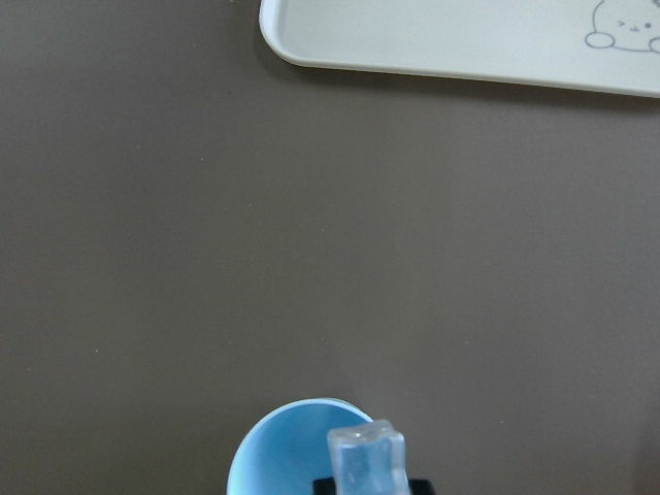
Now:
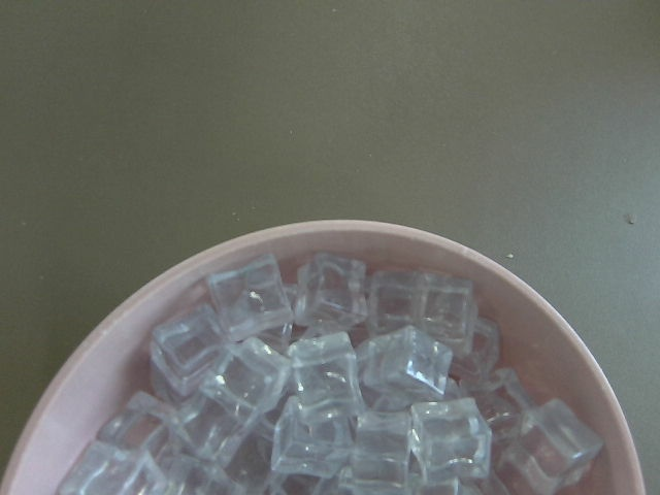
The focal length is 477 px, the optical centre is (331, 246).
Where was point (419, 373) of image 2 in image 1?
out of view
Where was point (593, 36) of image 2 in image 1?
out of view
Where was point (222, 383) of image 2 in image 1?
out of view
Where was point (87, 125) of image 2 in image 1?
[621, 311]
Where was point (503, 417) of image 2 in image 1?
out of view
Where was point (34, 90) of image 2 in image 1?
[573, 286]
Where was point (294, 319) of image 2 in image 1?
out of view
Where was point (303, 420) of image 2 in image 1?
out of view
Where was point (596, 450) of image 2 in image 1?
out of view
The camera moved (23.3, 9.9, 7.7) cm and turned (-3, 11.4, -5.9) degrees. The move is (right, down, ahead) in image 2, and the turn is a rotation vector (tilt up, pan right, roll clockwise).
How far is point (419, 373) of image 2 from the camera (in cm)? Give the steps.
Match in image 1: out of view, so can't triangulate
Depth by eye ≈ 17.5 cm
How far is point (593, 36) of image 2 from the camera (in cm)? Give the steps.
Match in image 1: out of view, so can't triangulate
Depth by eye ≈ 29.5 cm
